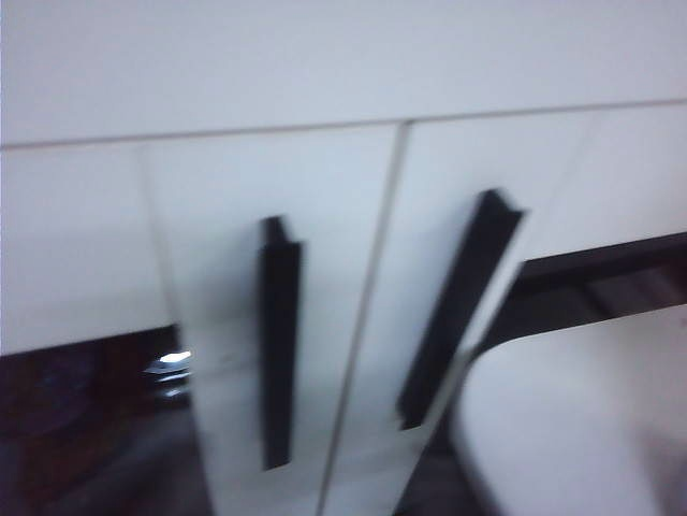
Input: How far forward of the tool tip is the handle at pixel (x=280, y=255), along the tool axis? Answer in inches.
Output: Approximately 1.9 in
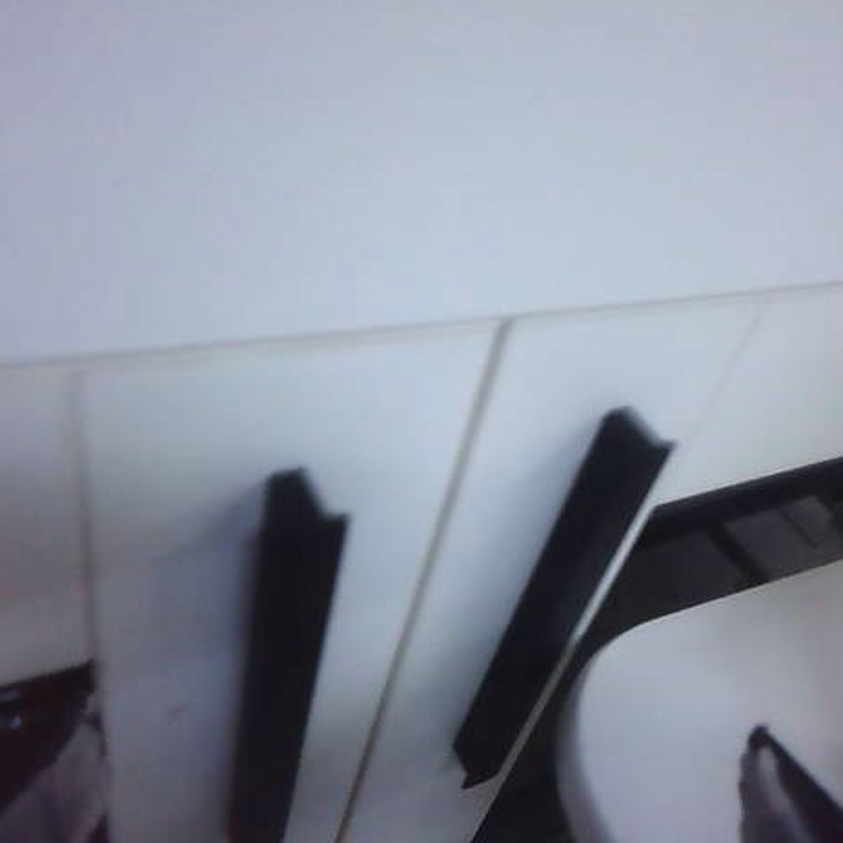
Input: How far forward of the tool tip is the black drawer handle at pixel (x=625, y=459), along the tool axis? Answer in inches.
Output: Approximately 3.3 in
